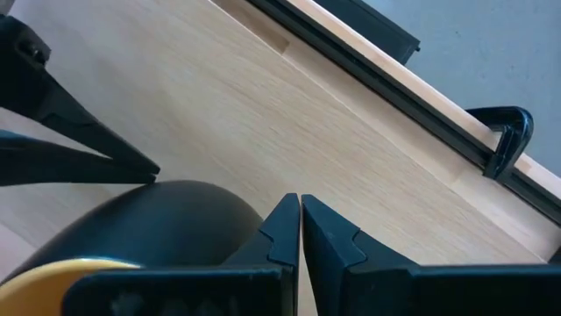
Say the depth of the spot at pixel <180, 56>. Measure in millimeters. Number only. Answer: 174
how far apart the spot at pixel <534, 257> and the spot at pixel <149, 53>
Measure in millimeters. Number only. Answer: 275
Compare the depth of the spot at pixel <52, 191> and the spot at pixel <394, 49>. Which is farther? Answer: spot at pixel <394, 49>
How far away does the spot at pixel <149, 53> sit from the point where this was shot? Measure in millimeters. Number only. Answer: 174
Need depth of the spot at pixel <357, 132> from the camera. Measure in millimeters. Number only. Answer: 176
What distance is the spot at pixel <502, 251> from the camera at? Measure in millimeters. Number only. Answer: 181
In this picture, how far from the camera is the spot at pixel <534, 257>? Measure in millimeters. Number only. Answer: 182
